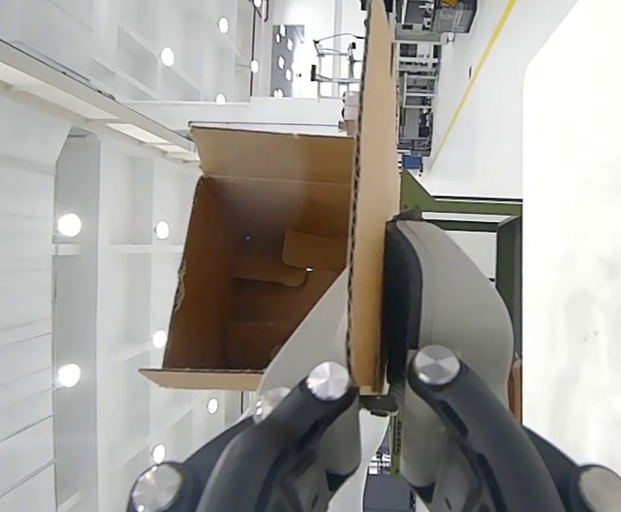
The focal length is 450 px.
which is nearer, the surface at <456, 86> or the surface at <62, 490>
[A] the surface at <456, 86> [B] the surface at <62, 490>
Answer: A
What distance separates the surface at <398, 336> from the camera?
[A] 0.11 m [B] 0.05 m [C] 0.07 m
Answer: A
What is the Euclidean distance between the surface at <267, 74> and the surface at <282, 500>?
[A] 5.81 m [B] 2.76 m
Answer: A
